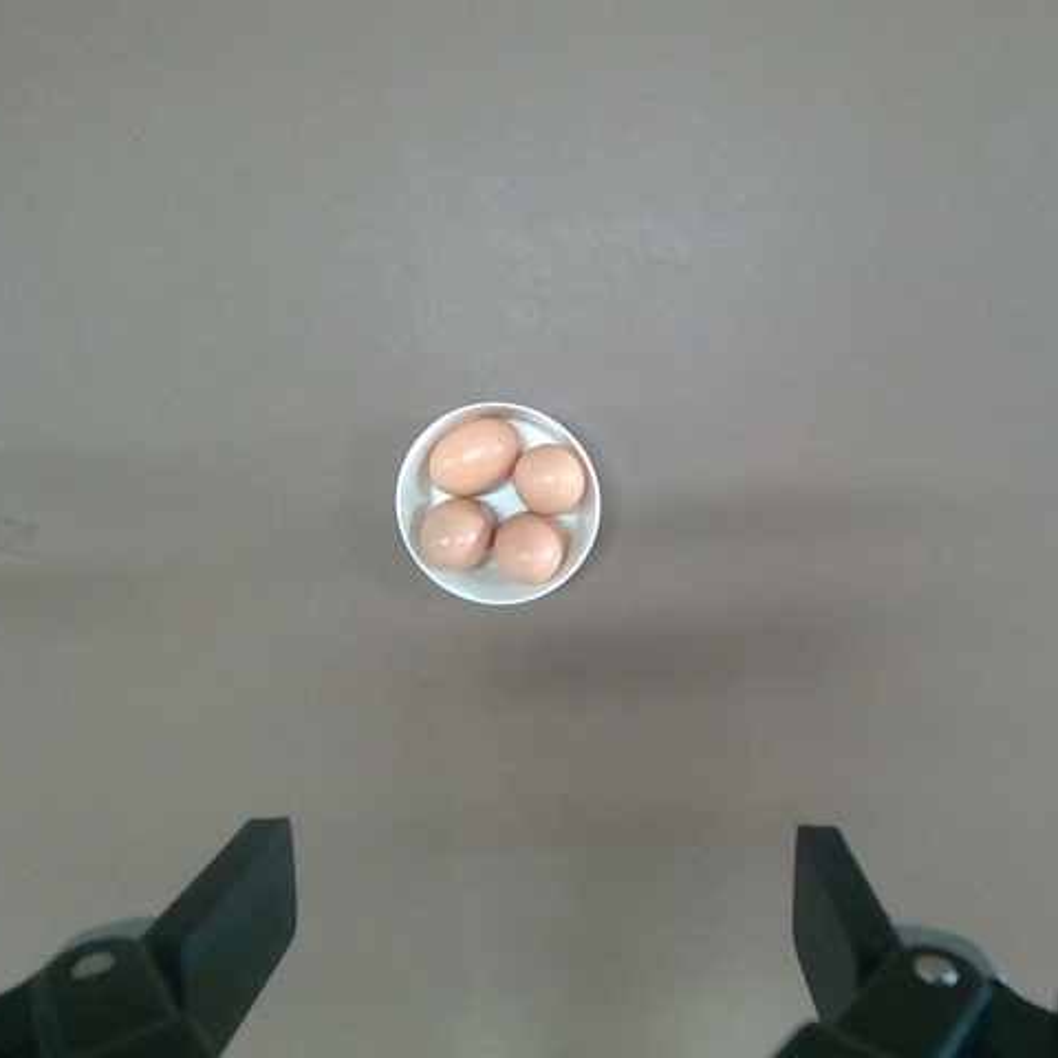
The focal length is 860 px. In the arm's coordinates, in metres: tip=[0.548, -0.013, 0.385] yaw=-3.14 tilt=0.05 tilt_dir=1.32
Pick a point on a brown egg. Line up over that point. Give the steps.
Brown egg: at (474, 457)
Where the gripper would land: (592, 538)
Error right in the image: about -0.069 m
Error up in the image: about 0.048 m
Image right, in the arm's axes = (cos(yaw), sin(yaw)) = (cos(-3.14), sin(-3.14)) = (-1.000, -0.002)
Image up, in the arm's axes = (-sin(yaw), cos(yaw)) = (0.002, -1.000)
Move = error right * image right + error up * image up = -0.069 * (-1.000, -0.002) + 0.048 * (0.002, -1.000) = (0.069, -0.048) m
Goal = tip + move = (0.548, -0.013) + (0.069, -0.048) = (0.617, -0.061) m
Length of the move = sqrt(0.069^2 + (-0.048)^2) = 0.084 m
Already lined up (within 0.02 m)? 0.084 >= 0.02, so no
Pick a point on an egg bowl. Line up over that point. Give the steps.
Egg bowl: at (483, 585)
Where the gripper would land: (592, 538)
Error right in the image: about -0.066 m
Error up in the image: about -0.029 m
Image right, in the arm's axes = (cos(yaw), sin(yaw)) = (cos(-3.14), sin(-3.14)) = (-1.000, -0.002)
Image up, in the arm's axes = (-sin(yaw), cos(yaw)) = (0.002, -1.000)
Move = error right * image right + error up * image up = -0.066 * (-1.000, -0.002) + (-0.029) * (0.002, -1.000) = (0.066, 0.029) m
Goal = tip + move = (0.548, -0.013) + (0.066, 0.029) = (0.614, 0.016) m
Length of the move = sqrt(0.066^2 + 0.029^2) = 0.072 m
Already lined up (within 0.02 m)? 0.072 >= 0.02, so no
